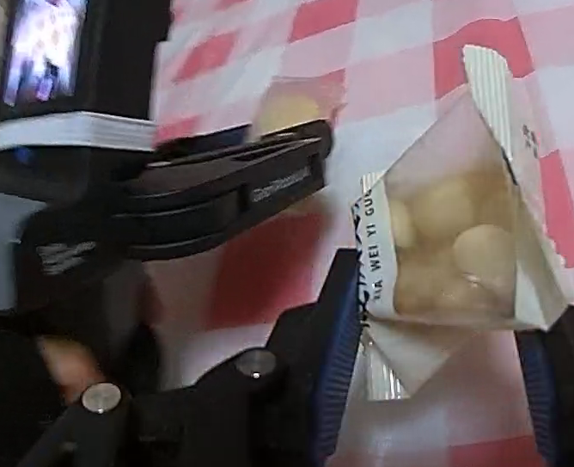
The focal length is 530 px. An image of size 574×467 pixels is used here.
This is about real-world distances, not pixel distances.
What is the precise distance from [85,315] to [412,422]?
0.104m

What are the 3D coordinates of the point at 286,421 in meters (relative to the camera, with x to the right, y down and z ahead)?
(-0.002, 0.030, 0.080)

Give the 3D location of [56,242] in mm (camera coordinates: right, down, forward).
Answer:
(-58, 5, 124)

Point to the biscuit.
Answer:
[294,108]

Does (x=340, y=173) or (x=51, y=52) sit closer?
(x=51, y=52)

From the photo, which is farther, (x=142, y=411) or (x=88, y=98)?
(x=88, y=98)

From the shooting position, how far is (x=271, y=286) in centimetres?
22.9

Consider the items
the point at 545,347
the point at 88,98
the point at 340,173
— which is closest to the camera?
the point at 545,347

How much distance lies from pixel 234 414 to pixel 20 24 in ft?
0.493

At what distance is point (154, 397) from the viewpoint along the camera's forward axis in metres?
0.088

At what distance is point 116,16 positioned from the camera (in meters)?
0.134

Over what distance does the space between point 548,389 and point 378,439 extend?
99 millimetres

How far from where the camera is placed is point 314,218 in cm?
24.1

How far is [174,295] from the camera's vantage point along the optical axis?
0.259m

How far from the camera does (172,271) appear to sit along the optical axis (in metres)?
0.270

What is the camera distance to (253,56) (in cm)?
37.7

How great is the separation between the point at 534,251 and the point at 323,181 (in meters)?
0.111

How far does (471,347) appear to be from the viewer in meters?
0.166
